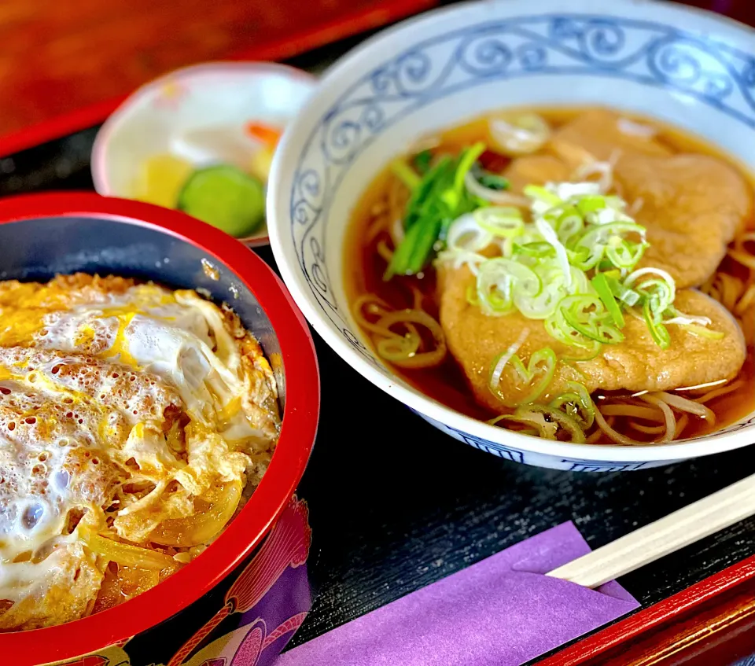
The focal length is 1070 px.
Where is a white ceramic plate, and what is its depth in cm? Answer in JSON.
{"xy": [192, 117], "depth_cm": 45.4}
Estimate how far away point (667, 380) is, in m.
0.33
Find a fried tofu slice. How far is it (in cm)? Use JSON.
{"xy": [606, 366], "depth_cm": 33.2}
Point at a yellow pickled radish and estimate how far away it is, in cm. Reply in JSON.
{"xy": [162, 180], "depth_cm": 43.9}
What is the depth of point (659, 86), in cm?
40.8
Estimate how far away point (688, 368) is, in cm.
33.4
